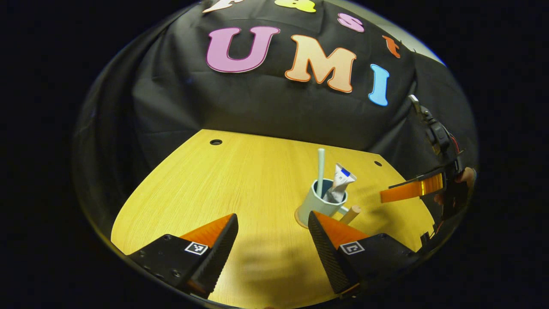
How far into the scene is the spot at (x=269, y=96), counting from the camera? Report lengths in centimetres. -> I'd estimate 60.0cm.
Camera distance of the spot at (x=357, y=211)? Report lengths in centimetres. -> The camera is 20.9cm from the spot at (x=357, y=211).
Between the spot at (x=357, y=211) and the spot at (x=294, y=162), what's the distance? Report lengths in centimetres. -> It's about 36.2cm.
